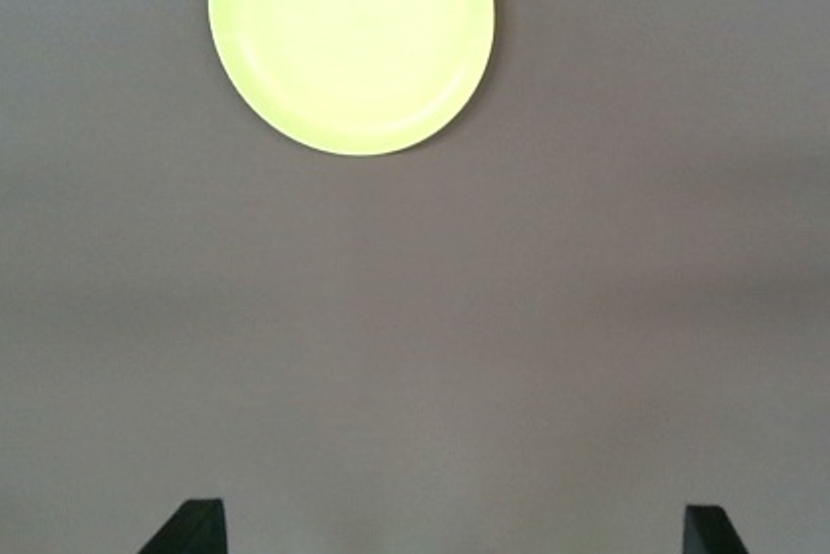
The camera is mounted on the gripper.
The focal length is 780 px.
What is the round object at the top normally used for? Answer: It is normally used for serving or holding food.
how far in front of the tool tip is the yellow plate @ (353, 9), along the approach Answer: 0.372 m
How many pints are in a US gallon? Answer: There are 8 pints in a US gallon.
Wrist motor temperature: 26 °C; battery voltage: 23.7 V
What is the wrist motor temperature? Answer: The wrist motor temperature is 26 °C.
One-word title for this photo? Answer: Plate
Need the left-right offset of the yellow plate @ (353, 9) wrt the fingertips. Answer: left 0.092 m
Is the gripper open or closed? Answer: The gripper is open.
